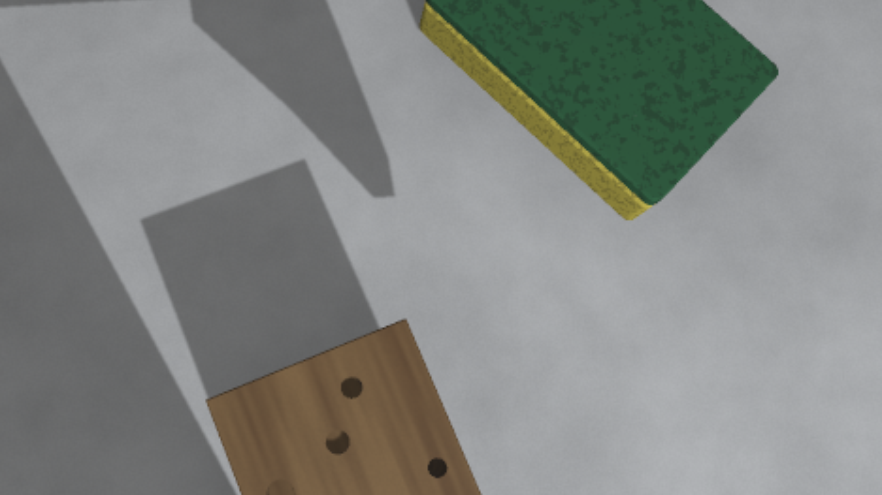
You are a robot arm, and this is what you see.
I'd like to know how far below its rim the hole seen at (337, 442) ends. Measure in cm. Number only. 0.4
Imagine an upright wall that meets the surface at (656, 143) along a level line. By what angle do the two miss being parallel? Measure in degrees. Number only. 90
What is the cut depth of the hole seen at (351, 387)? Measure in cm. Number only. 0.6
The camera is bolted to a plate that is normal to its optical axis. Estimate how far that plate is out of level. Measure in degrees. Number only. 17
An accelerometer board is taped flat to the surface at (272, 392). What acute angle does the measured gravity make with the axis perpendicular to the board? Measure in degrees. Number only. 0
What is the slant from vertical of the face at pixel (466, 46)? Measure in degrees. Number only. 1
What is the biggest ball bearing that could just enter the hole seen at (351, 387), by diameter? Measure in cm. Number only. 0.6
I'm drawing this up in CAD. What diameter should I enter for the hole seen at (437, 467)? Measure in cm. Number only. 0.5
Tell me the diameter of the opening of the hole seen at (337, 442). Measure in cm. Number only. 0.6
